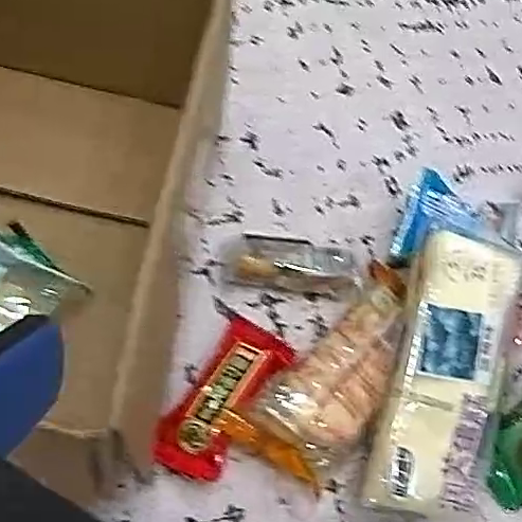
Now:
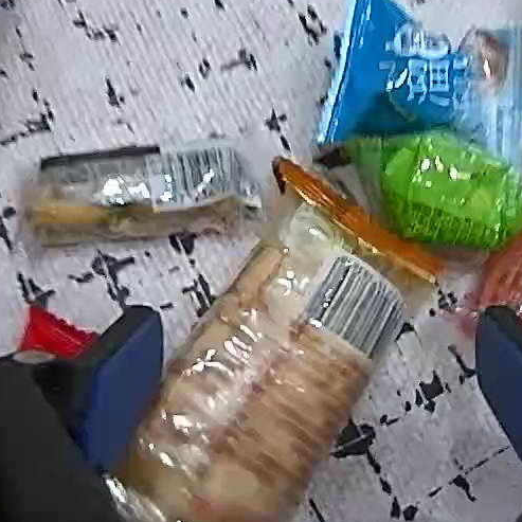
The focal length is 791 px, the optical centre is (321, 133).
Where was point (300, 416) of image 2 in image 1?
[373, 384]
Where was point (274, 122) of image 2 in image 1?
[366, 239]
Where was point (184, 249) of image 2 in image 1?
[310, 299]
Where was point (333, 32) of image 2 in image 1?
[405, 193]
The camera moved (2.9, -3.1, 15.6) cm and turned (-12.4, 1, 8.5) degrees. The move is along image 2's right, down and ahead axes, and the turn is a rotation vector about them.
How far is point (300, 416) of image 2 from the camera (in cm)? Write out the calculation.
In image 1: (373, 384)
Lens distortion: too large to triangulate
Estimated depth: about 15.8 cm
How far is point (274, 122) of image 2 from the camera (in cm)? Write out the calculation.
In image 1: (366, 239)
Lens distortion: small
With the camera's turn undone = (366, 239) rotated by (12.4, -1, -8.5) degrees = (354, 61)
Shift in x = 354 - 274 = 80 px
Pixels from centre = 354 - 321 = 33 px
Depth = (focal length * move right - pixels from centre * move ahead) / shift = (791 * 2.9 - 33 * 15.6) / 80 = (2293.9 - 514.8) / 80 = 1779.1 / 80 = 22.2 cm
